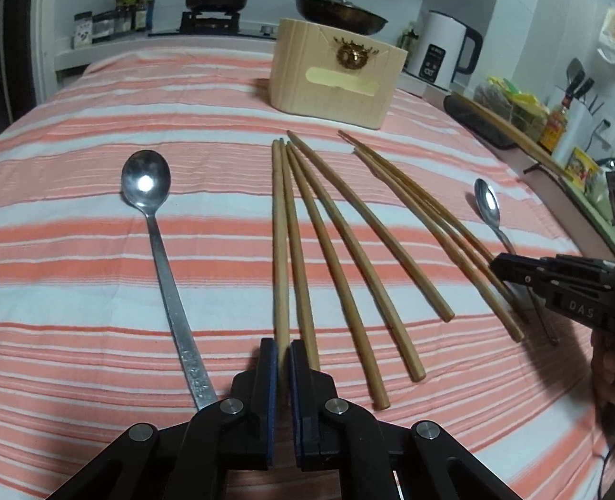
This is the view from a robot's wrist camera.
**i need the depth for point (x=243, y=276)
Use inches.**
5.9

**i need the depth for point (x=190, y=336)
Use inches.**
4.6

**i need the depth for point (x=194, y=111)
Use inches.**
11.6

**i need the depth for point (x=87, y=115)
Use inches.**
10.1

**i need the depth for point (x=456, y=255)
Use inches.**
8.3

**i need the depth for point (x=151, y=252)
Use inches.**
5.7

